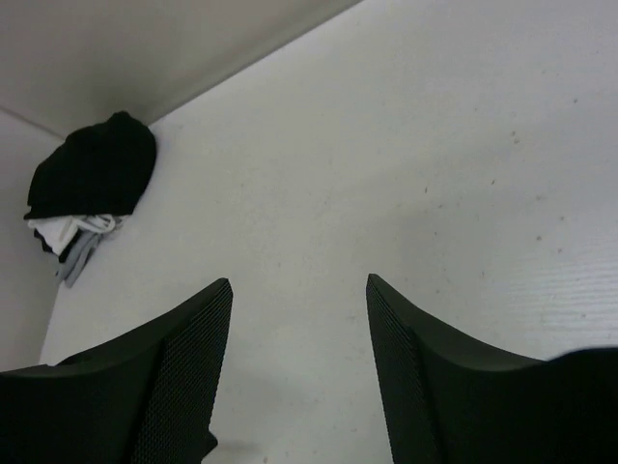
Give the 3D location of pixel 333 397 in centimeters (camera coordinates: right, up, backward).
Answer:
(1.9, -13.2, -30.9)

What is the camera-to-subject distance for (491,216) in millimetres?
281

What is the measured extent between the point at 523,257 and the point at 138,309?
0.467 m

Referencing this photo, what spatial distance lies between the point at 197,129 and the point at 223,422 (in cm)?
41.1

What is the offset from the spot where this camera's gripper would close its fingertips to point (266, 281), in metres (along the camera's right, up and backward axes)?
(-0.041, -0.028, -0.243)

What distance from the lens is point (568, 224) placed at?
0.250 m

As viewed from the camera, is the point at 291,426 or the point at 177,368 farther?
the point at 291,426

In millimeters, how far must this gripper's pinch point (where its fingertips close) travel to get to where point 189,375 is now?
60

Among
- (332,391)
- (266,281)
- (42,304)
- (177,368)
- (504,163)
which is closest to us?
(177,368)

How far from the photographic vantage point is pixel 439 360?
0.228 ft

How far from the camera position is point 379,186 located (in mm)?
347

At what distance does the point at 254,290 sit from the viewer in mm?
398

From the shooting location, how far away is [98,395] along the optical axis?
5.8 centimetres

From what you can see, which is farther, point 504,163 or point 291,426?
point 291,426

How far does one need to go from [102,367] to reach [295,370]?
0.950 feet

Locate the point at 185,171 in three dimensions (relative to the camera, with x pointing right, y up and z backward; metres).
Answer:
(-0.183, 0.093, -0.555)

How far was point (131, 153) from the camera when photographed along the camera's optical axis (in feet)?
1.919

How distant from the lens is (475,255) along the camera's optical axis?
0.279 metres

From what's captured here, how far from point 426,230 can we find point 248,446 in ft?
0.812

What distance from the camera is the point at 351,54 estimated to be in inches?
16.77

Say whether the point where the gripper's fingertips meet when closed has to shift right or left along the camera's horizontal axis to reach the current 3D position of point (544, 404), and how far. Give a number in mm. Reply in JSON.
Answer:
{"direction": "right", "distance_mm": 30}

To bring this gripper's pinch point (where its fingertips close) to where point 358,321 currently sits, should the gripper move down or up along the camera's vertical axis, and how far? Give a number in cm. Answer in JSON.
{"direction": "down", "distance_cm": 5.2}

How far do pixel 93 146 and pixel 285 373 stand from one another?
1.602 ft

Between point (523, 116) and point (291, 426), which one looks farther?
point (291, 426)

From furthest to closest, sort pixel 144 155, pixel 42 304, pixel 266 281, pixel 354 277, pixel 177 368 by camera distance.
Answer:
1. pixel 42 304
2. pixel 144 155
3. pixel 266 281
4. pixel 354 277
5. pixel 177 368

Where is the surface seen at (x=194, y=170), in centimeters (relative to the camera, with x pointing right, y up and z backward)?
(-16.5, 9.2, -54.1)

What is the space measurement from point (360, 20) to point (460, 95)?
0.593 feet
